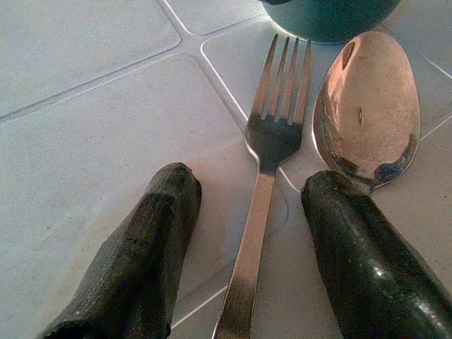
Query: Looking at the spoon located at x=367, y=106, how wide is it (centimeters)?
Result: 4.0 cm
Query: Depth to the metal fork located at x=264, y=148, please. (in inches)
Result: 4.3 in
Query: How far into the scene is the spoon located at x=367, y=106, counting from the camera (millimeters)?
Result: 109 mm
